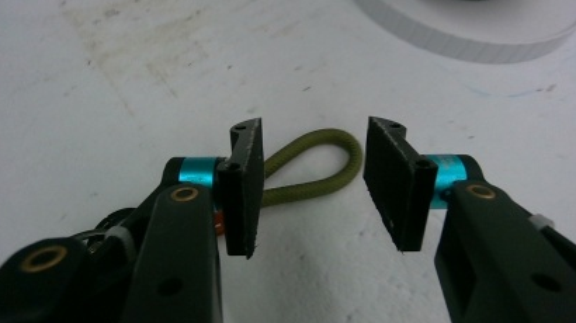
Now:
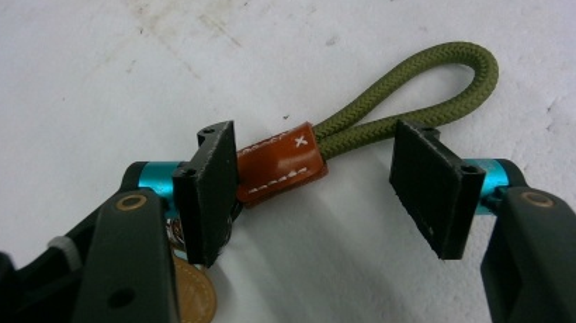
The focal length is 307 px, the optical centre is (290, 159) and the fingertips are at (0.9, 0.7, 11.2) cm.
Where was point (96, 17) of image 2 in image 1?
[46, 40]
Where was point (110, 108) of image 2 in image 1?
[36, 123]
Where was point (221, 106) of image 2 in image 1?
[146, 143]
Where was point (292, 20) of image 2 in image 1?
[225, 87]
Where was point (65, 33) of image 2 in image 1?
[8, 45]
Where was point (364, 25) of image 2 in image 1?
[280, 104]
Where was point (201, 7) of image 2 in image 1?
[150, 57]
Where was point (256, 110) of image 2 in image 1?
[177, 152]
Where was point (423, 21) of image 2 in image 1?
[323, 111]
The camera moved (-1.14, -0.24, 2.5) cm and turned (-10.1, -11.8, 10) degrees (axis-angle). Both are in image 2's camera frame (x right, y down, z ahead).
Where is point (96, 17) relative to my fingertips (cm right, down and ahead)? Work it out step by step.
Same point in image 1: (46, 40)
Lens distortion: small
Without the rotation = (46, 40) rotated by (10.1, 11.8, -10) degrees = (104, 32)
Disparity in y = 32 - 17 = 15 px
Pixels from centre = 32 - 159 = -127 px
Depth = (focal length * move down - pixels from centre * move ahead) / disparity = (307 * (-0.24) - (-127) * 2.5) / 15 = (-73.68 - (-317.5)) / 15 = 243.82 / 15 = 16.3 cm
Right of the camera ~ -10.4 cm
Down from the camera ~ -7.7 cm
Offset = (right, down, depth) - fingertips = (-10.4, -7.7, 16.3) - (0.9, 0.7, 11.2) = (-11.3, -8.4, 5.1) cm
If I closed now, would that point be between the fingertips? no
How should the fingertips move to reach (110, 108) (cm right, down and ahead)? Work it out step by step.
Same point in image 1: (36, 123)
Lens distortion: small
Without the rotation = (36, 123) rotated by (10.1, 11.8, -10) degrees = (117, 111)
Disparity in x = 117 - 110 = 7 px, too small to triangulate
Depth by eye ~ 13.8 cm
Right of the camera = (x - centre x) * depth / focal length = (110 - 290) * 13.8 / 307 = -8.1 cm
Down from the camera = (y - centre y) * depth / focal length = (108 - 159) * 13.8 / 307 = -2.3 cm
Offset = (right, down, depth) - fingertips = (-8.1, -2.3, 13.8) - (0.9, 0.7, 11.2) = (-9.0, -3.0, 2.6) cm
If I closed now, would that point be between the fingertips? no
